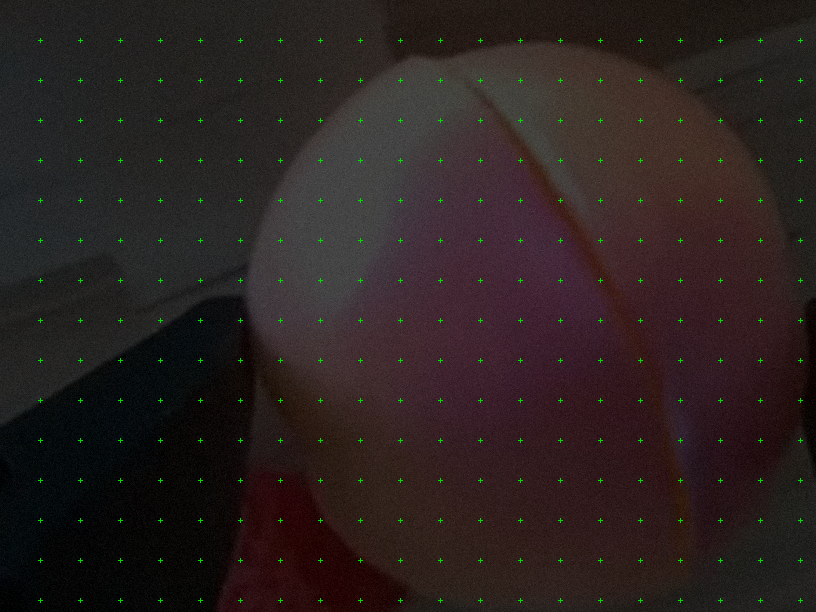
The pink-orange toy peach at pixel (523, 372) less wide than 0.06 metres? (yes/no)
Yes.
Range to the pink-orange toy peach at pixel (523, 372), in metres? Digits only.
0.092
